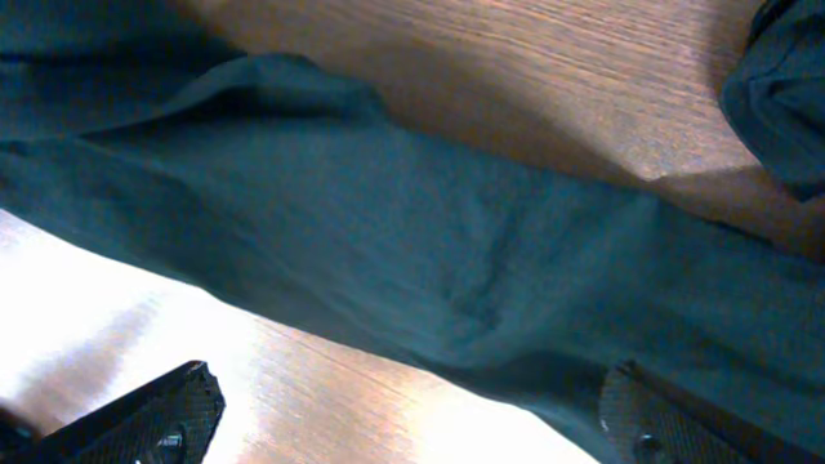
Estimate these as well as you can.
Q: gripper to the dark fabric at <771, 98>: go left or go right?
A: right
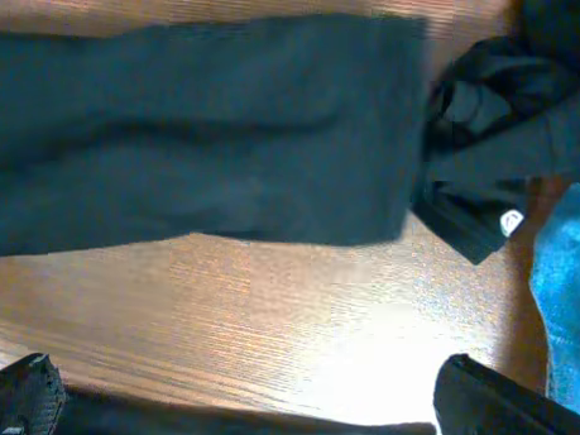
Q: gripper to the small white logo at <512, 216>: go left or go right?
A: right
